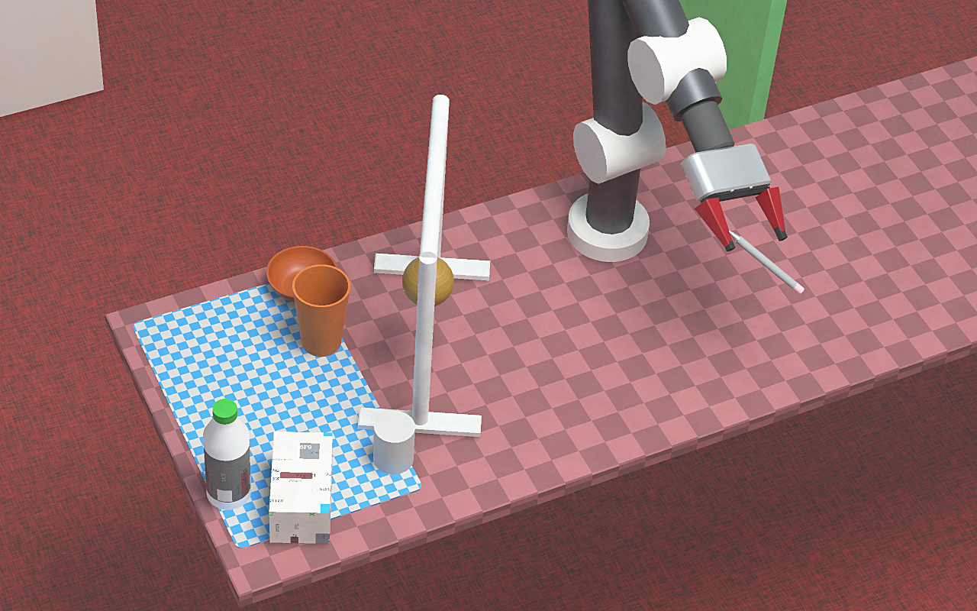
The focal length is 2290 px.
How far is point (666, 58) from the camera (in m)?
2.88
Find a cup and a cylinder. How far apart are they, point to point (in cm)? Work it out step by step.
Cup: at (321, 308), depth ≈ 297.8 cm
Cylinder: at (394, 442), depth ≈ 289.1 cm
Offset in the image plane ≈ 19.6 cm
Depth offset = 297.8 - 289.1 = 8.7 cm
Total distance = sqrt(offset in the image plane^2 + depth offset^2) = sqrt(19.6^2 + 8.7^2) = 21.4 cm
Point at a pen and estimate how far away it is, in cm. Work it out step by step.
Location: (767, 263)
Opposite edges: (729, 232), (802, 292)
Apparent size = sqrt((802 - 729)^2 + (292 - 232)^2) = 94 px
Actual size ≈ 12.2 cm
Distance = focal length * actual size / apparent size = 2290 * 12.2 / 94 = 297.2 cm
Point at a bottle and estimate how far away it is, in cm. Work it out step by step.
Location: (227, 457)
Opposite edges: (203, 455), (248, 453)
Apparent size = sqrt((248 - 203)^2 + (455 - 453)^2) = 45 px
Actual size ≈ 5.5 cm
Distance = focal length * actual size / apparent size = 2290 * 5.5 / 45 = 279.9 cm
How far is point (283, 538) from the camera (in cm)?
285.0
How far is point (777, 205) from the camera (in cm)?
291.0
